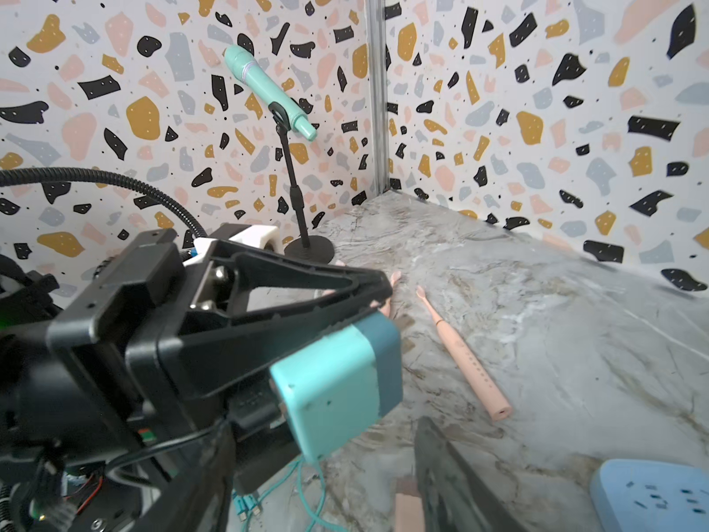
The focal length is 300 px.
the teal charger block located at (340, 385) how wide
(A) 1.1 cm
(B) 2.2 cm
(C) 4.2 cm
(C)
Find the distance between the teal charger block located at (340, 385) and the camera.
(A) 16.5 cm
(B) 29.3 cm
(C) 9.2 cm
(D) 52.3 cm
(C)
